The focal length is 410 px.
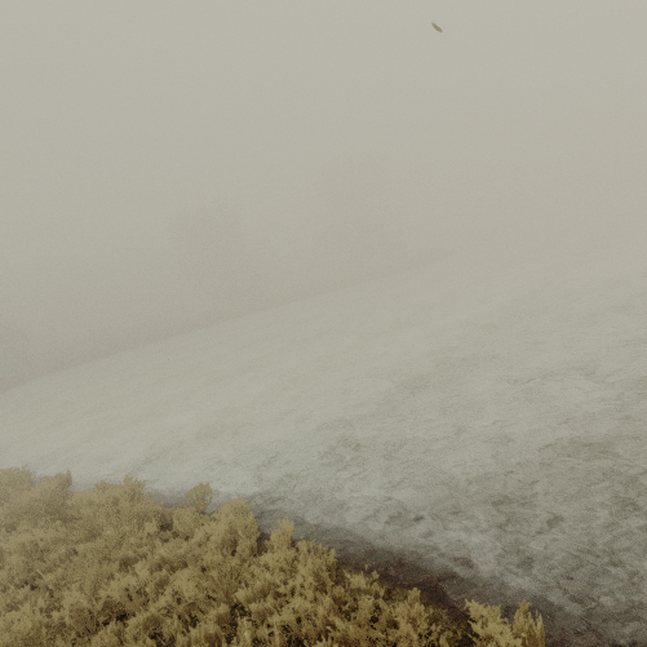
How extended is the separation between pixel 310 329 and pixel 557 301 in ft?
50.0

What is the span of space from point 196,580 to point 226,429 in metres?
7.12

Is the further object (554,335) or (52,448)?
(52,448)

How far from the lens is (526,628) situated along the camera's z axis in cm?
325

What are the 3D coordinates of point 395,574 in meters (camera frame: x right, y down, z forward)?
(0.86, 2.98, 4.64)

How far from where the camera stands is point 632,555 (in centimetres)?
409

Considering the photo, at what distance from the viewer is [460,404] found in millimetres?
8942

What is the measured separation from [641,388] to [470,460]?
3.75 m

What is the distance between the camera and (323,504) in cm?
660

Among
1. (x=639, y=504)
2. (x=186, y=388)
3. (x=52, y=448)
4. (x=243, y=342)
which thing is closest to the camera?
(x=639, y=504)

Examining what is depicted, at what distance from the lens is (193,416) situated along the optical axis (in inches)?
570

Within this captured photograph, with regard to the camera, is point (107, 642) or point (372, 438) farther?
point (372, 438)

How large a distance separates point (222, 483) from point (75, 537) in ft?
8.65

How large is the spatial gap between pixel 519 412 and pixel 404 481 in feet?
9.52

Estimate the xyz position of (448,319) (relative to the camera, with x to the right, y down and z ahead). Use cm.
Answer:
(555, -12, 1813)

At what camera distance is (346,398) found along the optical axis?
11.6 m

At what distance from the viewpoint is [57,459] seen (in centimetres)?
1333

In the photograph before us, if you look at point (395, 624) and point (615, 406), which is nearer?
point (395, 624)

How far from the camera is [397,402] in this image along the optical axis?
10.2 metres

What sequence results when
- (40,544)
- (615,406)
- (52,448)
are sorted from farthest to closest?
(52,448), (615,406), (40,544)
